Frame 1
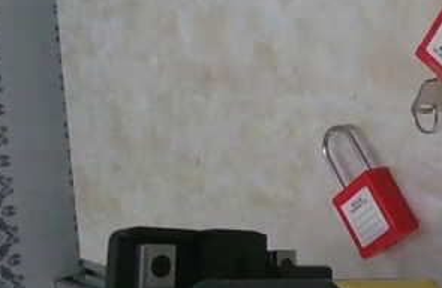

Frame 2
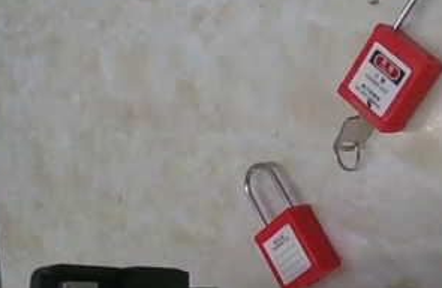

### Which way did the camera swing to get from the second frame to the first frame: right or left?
left

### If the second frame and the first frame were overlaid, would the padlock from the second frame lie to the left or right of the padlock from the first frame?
left

